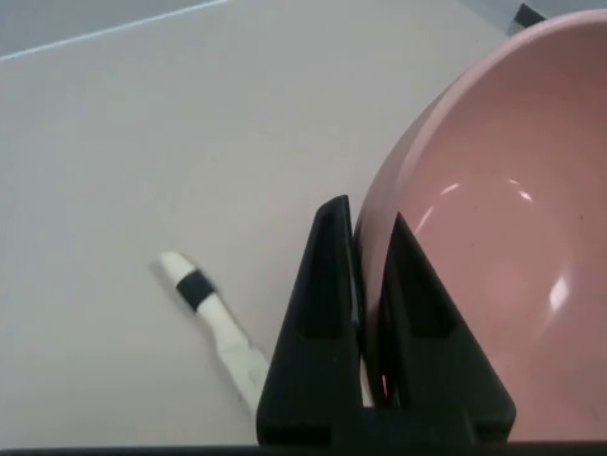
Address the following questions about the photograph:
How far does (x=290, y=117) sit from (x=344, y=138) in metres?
0.065

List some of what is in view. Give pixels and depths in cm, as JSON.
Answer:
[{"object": "pink bowl", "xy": [557, 241], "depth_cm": 15.7}]

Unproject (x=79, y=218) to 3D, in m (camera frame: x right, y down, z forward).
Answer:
(-0.188, -0.008, 0.354)

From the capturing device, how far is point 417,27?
0.617 metres

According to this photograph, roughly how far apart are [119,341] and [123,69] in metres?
0.315

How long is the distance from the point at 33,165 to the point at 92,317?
0.545 ft

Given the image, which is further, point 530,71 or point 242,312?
point 242,312

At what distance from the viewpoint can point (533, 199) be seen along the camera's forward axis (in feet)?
0.509

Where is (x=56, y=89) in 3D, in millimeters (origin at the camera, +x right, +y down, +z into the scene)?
(-254, -143, 437)

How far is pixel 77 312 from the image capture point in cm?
31.0

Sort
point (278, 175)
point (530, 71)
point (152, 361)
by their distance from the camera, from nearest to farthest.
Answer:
point (530, 71) → point (152, 361) → point (278, 175)

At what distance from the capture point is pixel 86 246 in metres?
0.340

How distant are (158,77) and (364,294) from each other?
455 mm

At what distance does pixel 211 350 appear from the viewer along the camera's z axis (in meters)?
0.304

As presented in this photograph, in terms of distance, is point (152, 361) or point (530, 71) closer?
point (530, 71)

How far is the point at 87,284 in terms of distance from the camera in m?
0.322

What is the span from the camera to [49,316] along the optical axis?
1.003 feet

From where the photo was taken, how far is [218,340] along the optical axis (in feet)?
0.988
